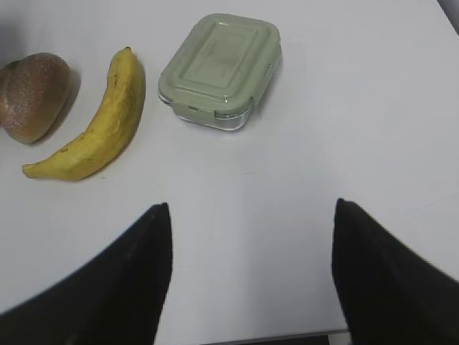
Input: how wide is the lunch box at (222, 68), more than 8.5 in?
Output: No
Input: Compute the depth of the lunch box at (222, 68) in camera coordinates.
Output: 0.398 m
